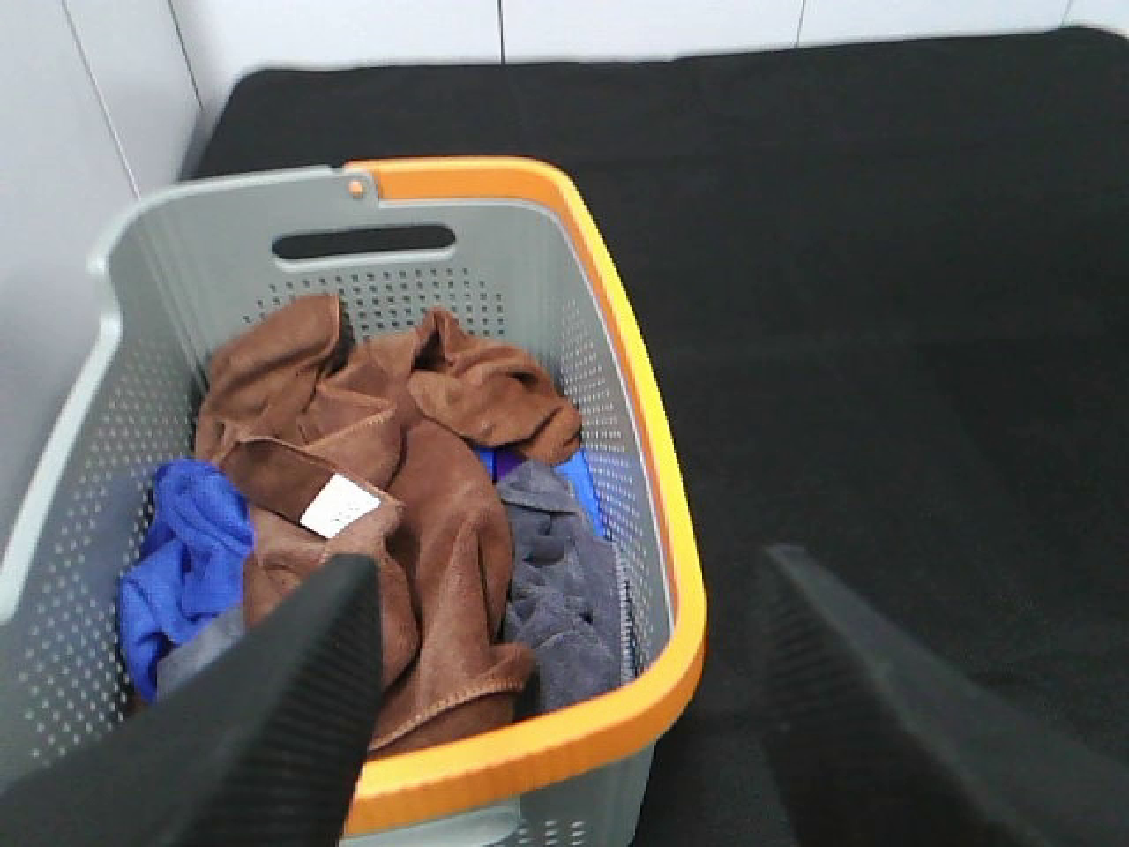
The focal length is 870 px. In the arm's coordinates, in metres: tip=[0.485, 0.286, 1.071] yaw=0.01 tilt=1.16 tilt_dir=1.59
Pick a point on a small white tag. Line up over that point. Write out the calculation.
Small white tag: pixel (339, 510)
Where the gripper would land: below the picture
Gap right in the picture ≈ -0.102 m
Gap up in the picture ≈ 0.189 m
Picture right, in the arm's axes = (cos(yaw), sin(yaw)) = (cos(0.01), sin(0.01)) = (1.000, 0.010)
Picture up, in the arm's axes = (-sin(yaw), cos(yaw)) = (-0.010, 1.000)
Move = gap right × picture right + gap up × picture up = -0.102 × (1.000, 0.010) + 0.189 × (-0.010, 1.000) = (-0.104, 0.188) m
New position = tip + move = (0.485, 0.286) + (-0.104, 0.188) = (0.381, 0.474) m
Length of the move = √((-0.104)² + 0.188²) = 0.215 m
Lined up before the move (within 0.02 m)? 0.215 ≥ 0.02, so no
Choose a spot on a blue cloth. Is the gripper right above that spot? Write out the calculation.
Blue cloth: pixel (186, 539)
Where the gripper would land: below the picture
Gap right in the picture ≈ -0.190 m
Gap up in the picture ≈ 0.203 m
Picture right, in the arm's axes = (cos(yaw), sin(yaw)) = (cos(0.01), sin(0.01)) = (1.000, 0.010)
Picture up, in the arm's axes = (-sin(yaw), cos(yaw)) = (-0.010, 1.000)
Move = gap right × picture right + gap up × picture up = -0.190 × (1.000, 0.010) + 0.203 × (-0.010, 1.000) = (-0.192, 0.201) m
New position = tip + move = (0.485, 0.286) + (-0.192, 0.201) = (0.293, 0.487) m
Length of the move = √((-0.192)² + 0.201²) = 0.278 m
Lined up (within 0.02 m)? 0.278 ≥ 0.02, so no
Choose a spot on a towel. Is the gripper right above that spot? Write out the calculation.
Towel: pixel (408, 479)
Where the gripper would land: below the picture
Gap right in the picture ≈ -0.081 m
Gap up in the picture ≈ 0.243 m
Picture right, in the arm's axes = (cos(yaw), sin(yaw)) = (cos(0.01), sin(0.01)) = (1.000, 0.010)
Picture up, in the arm's axes = (-sin(yaw), cos(yaw)) = (-0.010, 1.000)
Move = gap right × picture right + gap up × picture up = -0.081 × (1.000, 0.010) + 0.243 × (-0.010, 1.000) = (-0.083, 0.242) m
New position = tip + move = (0.485, 0.286) + (-0.083, 0.242) = (0.402, 0.528) m
Length of the move = √((-0.083)² + 0.242²) = 0.256 m
Lined up (within 0.02 m)? 0.256 ≥ 0.02, so no
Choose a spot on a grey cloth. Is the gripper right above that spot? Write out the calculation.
Grey cloth: pixel (575, 646)
Where the gripper would land: below the picture
Gap right in the picture ≈ 0.010 m
Gap up in the picture ≈ 0.128 m
Picture right, in the arm's axes = (cos(yaw), sin(yaw)) = (cos(0.01), sin(0.01)) = (1.000, 0.010)
Picture up, in the arm's axes = (-sin(yaw), cos(yaw)) = (-0.010, 1.000)
Move = gap right × picture right + gap up × picture up = 0.010 × (1.000, 0.010) + 0.128 × (-0.010, 1.000) = (0.009, 0.128) m
New position = tip + move = (0.485, 0.286) + (0.009, 0.128) = (0.494, 0.414) m
Length of the move = √(0.009² + 0.128²) = 0.128 m
Lined up (within 0.02 m)? 0.128 ≥ 0.02, so no
